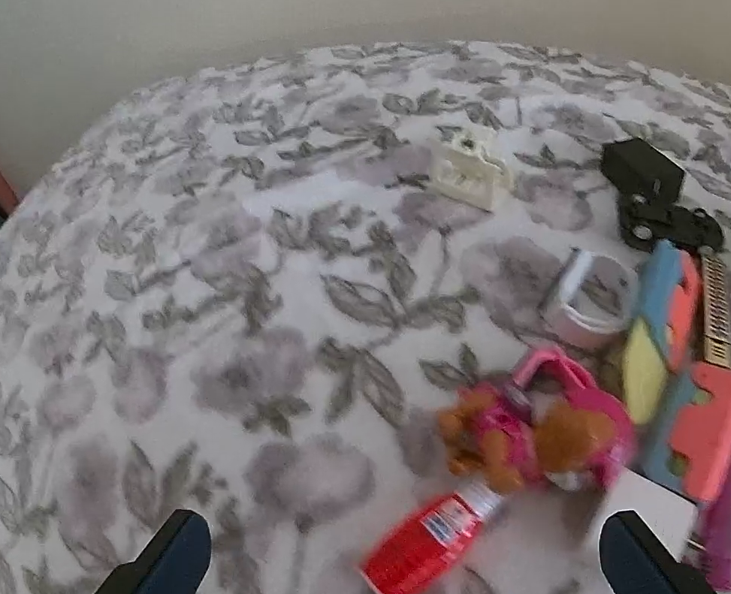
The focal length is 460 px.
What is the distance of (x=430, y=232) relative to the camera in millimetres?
302

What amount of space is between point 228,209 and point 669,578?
1.172 feet

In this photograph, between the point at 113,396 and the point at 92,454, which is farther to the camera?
the point at 113,396

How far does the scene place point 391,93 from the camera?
44.5cm

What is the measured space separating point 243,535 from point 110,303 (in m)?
0.233

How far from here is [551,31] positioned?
472 mm

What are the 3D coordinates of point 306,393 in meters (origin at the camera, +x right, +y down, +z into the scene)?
(-0.032, 0.052, 0.245)

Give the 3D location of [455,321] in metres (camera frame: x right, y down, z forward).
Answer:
(0.050, 0.013, 0.253)

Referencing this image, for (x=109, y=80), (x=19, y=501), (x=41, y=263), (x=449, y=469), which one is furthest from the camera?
(x=109, y=80)

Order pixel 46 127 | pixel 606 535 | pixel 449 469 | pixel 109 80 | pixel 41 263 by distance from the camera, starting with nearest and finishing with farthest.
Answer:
1. pixel 606 535
2. pixel 449 469
3. pixel 41 263
4. pixel 109 80
5. pixel 46 127

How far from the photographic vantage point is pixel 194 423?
0.248 metres

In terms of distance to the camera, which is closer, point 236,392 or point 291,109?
point 236,392

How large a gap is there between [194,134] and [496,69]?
1.125 feet

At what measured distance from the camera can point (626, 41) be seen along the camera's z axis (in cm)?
43.3

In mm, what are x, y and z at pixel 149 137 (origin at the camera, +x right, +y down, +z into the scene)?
(-281, -218, 533)

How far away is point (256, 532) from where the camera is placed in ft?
0.658

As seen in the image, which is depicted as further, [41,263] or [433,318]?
[41,263]

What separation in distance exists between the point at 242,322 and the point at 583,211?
239 mm

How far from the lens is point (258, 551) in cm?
19.4

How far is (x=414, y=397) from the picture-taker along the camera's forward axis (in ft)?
0.753

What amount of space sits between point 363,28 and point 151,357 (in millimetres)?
513

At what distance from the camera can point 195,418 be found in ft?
0.821

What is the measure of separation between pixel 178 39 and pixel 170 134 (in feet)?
0.932
